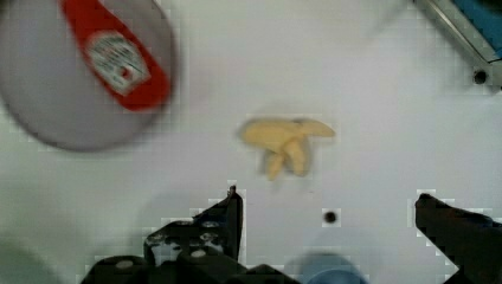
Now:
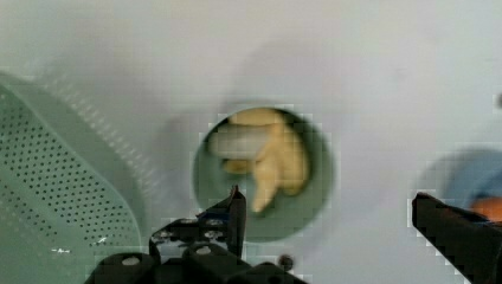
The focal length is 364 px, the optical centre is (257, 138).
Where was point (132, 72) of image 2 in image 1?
out of view
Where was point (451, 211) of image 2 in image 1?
on the gripper
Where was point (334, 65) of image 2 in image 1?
out of view
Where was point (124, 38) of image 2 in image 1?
out of view
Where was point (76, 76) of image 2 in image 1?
out of view
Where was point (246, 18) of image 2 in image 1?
out of view
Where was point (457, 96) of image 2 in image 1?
out of view
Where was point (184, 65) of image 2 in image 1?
out of view
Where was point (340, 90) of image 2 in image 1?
out of view
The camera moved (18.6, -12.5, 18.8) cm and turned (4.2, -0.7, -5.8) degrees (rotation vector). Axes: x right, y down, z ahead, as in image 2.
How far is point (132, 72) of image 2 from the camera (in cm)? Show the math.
Same point in image 1: out of view, so can't triangulate
Depth by eye ~ 33.7 cm
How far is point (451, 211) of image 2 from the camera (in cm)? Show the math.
Same point in image 1: it moves with the camera, so can't triangulate
Depth by eye ~ 14.3 cm
